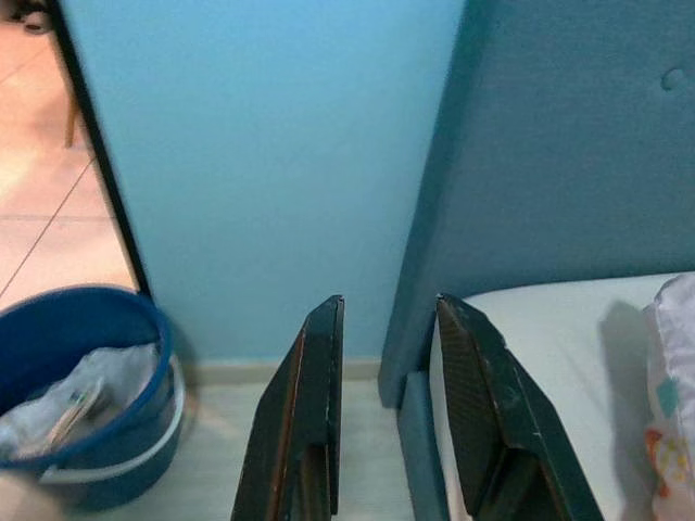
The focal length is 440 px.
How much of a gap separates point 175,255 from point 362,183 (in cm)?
30.8

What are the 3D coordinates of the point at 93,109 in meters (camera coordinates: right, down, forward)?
(-0.296, -0.171, 0.514)

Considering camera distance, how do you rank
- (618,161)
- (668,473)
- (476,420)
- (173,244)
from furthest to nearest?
(173,244), (618,161), (668,473), (476,420)

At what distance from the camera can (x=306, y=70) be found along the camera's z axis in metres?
0.499

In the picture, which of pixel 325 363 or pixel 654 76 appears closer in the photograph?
pixel 325 363

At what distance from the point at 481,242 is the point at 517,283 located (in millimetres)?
111

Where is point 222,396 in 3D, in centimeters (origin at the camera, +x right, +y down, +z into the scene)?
(-25.6, 28.4, 89.8)

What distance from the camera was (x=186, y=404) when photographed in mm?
877

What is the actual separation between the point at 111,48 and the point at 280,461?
53.0 centimetres

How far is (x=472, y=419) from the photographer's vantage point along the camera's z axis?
0.081m

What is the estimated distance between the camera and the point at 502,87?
1.422ft

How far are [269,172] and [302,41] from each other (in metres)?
0.173

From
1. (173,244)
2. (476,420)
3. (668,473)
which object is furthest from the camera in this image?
(173,244)

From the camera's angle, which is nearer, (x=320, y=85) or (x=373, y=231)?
(x=320, y=85)

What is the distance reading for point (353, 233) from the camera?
2.228 feet

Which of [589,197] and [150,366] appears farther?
[150,366]

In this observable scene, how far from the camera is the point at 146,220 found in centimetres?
62.8

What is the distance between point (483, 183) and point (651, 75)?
0.616 ft

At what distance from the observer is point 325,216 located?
650 mm

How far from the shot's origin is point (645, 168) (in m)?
0.524

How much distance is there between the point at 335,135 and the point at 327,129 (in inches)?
0.48

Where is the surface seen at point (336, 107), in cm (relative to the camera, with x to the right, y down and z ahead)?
(-1.5, -17.8, 53.4)

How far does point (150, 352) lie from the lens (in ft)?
2.496
